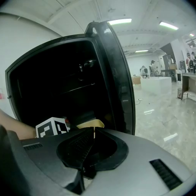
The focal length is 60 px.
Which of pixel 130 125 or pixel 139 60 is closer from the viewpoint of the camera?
pixel 130 125

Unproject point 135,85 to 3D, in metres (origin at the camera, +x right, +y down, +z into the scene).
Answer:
(2.977, -1.031, 4.212)

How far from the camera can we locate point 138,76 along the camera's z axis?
4.212 m

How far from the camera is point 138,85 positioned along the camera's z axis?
12.817 feet

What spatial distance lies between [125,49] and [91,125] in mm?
4702

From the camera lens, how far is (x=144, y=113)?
112.5 cm

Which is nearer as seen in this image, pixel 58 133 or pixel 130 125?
pixel 58 133

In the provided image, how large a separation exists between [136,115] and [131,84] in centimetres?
135.2

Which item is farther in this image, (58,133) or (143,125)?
(143,125)

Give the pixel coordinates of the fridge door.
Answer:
(121,77)

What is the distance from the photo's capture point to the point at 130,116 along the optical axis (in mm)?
161

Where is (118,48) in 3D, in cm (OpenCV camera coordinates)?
(5.3, -12.2, 11.5)

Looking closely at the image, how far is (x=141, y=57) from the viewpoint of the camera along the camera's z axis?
3701 millimetres

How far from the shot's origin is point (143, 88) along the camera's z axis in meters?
2.624

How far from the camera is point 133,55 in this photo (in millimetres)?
3876

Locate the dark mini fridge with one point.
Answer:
(51, 88)

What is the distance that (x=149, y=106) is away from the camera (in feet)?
4.144

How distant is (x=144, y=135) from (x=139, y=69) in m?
5.248

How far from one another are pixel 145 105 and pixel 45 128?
1.910m
